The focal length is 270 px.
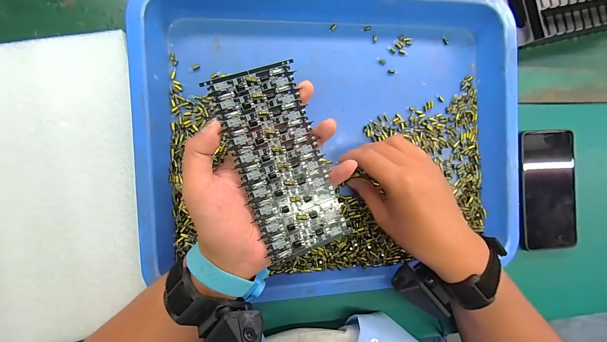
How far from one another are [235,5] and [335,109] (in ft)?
0.52

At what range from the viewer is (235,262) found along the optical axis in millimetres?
223

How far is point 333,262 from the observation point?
0.32 m

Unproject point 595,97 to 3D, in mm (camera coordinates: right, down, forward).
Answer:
(431, -109, 401)

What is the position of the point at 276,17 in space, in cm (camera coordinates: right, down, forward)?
(-3.1, -17.9, 31.7)

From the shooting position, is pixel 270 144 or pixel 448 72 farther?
pixel 448 72

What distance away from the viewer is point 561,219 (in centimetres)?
37.3

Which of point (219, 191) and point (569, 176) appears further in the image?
point (569, 176)

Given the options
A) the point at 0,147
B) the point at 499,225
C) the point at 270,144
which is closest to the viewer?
the point at 270,144

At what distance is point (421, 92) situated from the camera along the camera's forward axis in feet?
1.14

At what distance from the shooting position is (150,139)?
27.4cm

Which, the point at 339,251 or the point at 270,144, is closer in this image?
the point at 270,144

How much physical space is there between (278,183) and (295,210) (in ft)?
0.10

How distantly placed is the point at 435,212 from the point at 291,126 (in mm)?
152

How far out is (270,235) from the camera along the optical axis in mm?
234

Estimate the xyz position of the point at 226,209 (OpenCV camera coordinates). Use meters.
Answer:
(-0.060, 0.030, 0.213)

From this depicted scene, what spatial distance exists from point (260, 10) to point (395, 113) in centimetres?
20.1

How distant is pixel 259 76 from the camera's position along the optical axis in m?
0.24

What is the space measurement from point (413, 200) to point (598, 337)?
2.263 feet

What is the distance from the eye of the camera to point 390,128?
0.34 m

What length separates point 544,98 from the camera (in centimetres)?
37.5

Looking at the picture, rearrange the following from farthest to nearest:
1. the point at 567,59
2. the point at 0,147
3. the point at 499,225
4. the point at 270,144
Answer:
the point at 567,59, the point at 499,225, the point at 0,147, the point at 270,144

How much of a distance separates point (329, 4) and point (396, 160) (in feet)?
0.68
